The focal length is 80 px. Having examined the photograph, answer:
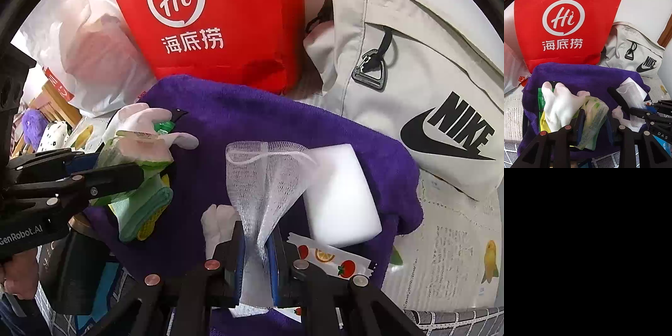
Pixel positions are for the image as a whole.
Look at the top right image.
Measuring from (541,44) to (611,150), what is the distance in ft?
0.861

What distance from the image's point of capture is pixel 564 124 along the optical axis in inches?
4.22

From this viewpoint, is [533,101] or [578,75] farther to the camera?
[578,75]

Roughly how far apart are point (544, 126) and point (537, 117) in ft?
0.148

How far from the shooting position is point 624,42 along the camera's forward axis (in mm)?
225

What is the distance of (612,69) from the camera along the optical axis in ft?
0.790

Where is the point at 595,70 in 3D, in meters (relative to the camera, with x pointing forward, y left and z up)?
(0.232, -0.020, 0.037)

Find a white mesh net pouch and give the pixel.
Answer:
(631, 95)

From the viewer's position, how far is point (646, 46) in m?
0.223

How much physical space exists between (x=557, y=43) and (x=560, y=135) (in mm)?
182

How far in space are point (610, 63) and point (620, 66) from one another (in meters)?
0.040

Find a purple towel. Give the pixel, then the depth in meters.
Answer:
(585, 76), 0.234 meters

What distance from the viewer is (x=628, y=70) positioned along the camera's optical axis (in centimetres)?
25.4

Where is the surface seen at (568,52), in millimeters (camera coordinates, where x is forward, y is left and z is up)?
(199, 51, 80)

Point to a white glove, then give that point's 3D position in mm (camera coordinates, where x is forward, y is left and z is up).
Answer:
(559, 102), at (116, 42, -26)

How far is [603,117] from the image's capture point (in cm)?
9.6

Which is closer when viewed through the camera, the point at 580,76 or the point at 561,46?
the point at 561,46

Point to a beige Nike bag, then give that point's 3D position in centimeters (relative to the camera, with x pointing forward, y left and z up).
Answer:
(634,50), at (22.7, -14.8, 11.3)

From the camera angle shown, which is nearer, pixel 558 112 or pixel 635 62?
pixel 558 112

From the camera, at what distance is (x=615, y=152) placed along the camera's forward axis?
0.356 feet

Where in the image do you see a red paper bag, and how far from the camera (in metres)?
(563, 30), 0.146 metres

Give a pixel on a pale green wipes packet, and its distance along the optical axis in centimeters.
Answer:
[594,115], 9.2 centimeters

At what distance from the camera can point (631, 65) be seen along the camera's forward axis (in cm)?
25.1
